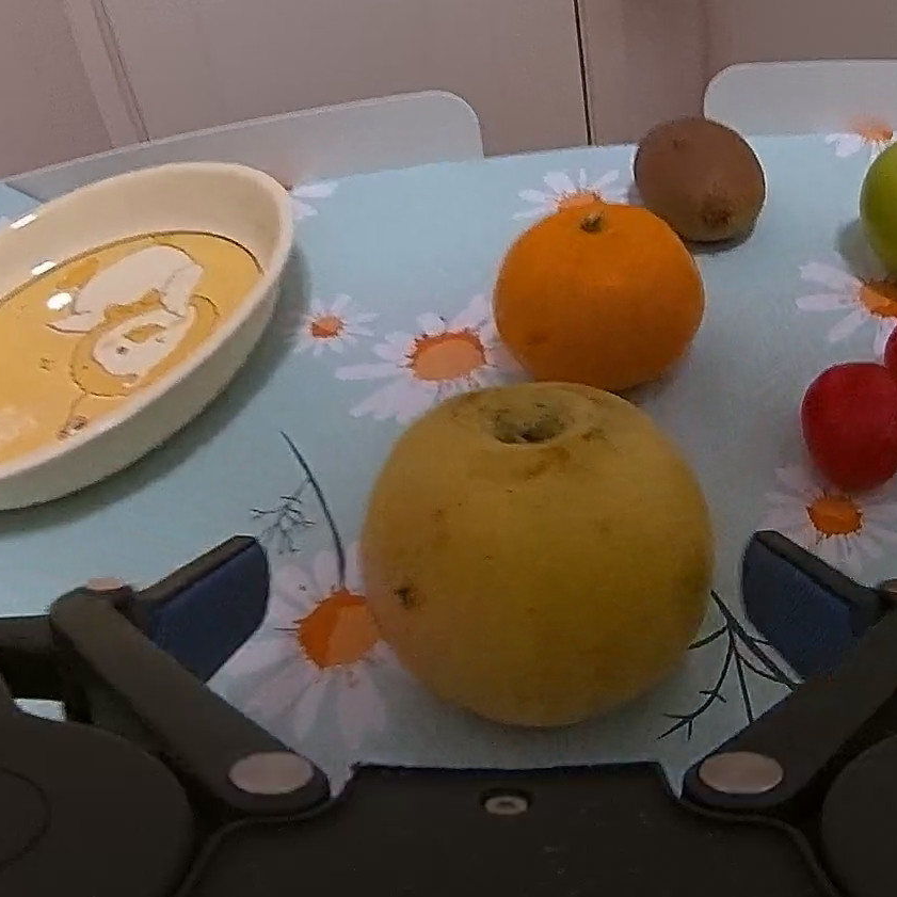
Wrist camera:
Checking: how far is the cream oval ceramic dish from my camera right now?
a: 13.2 cm b: 63.1 cm c: 28.9 cm
c

For a two-finger grasp, how wide is the large round yellow pear-like fruit?
a: 10.4 cm b: 6.8 cm
b

What's the range from the camera to the large round yellow pear-like fruit?
a: 6.1 cm b: 13.4 cm
b

